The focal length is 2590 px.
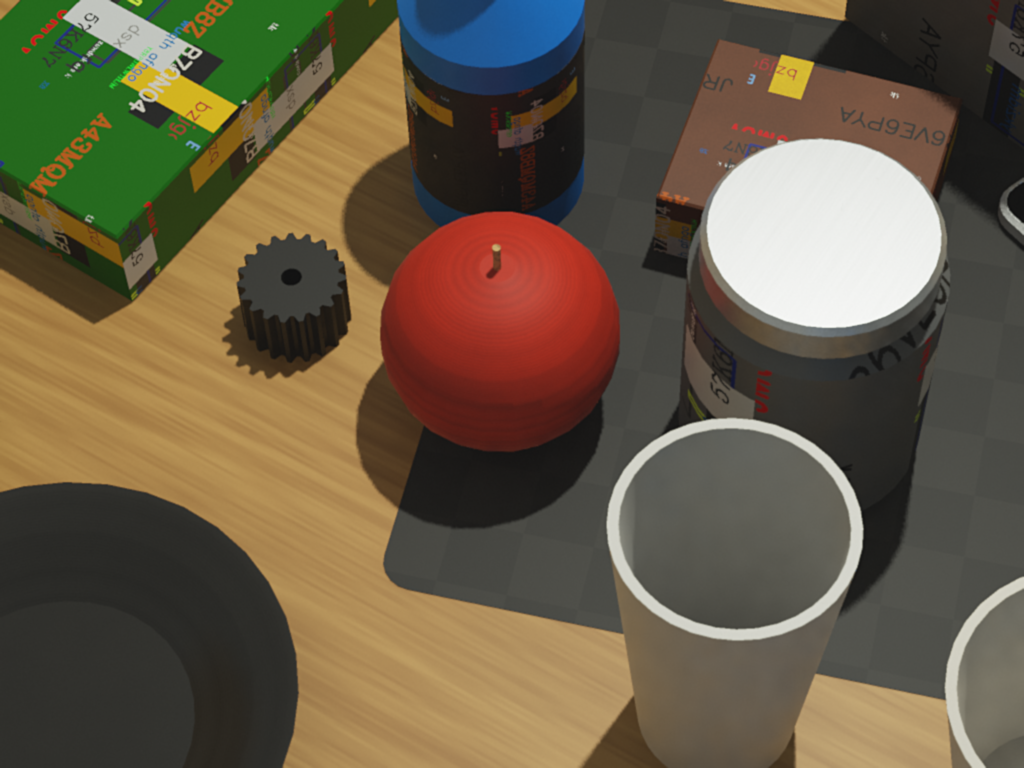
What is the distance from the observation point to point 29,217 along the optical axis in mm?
868

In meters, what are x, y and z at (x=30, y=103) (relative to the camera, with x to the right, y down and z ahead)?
(-0.161, -0.094, 0.869)

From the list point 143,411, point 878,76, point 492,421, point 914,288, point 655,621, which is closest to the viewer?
point 655,621

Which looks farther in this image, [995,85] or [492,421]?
[995,85]

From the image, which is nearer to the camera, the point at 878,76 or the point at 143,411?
the point at 143,411

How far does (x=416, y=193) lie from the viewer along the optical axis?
887mm

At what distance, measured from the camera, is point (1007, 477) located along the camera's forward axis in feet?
2.701

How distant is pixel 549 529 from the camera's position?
817 mm

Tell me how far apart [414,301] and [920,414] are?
0.521 feet

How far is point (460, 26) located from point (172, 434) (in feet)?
0.535

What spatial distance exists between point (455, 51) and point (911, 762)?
0.256 metres

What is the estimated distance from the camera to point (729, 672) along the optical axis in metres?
0.689

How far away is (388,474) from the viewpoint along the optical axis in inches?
32.65

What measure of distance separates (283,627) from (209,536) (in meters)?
0.040

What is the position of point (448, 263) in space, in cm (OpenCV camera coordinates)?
(-1.9, -3.7, 79.0)

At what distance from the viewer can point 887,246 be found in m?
0.742

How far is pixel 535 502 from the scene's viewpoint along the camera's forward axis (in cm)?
82.2
